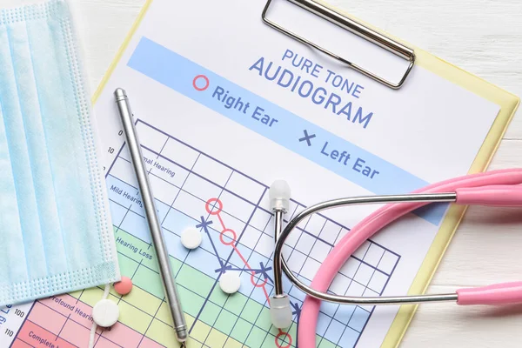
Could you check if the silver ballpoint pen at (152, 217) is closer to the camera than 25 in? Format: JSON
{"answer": true}
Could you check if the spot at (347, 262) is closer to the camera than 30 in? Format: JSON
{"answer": true}
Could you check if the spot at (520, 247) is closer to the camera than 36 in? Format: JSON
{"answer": true}
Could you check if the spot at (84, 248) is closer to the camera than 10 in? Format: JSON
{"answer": false}
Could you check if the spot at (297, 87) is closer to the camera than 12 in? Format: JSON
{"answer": false}
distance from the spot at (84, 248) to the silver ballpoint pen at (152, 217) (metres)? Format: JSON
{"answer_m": 0.043}
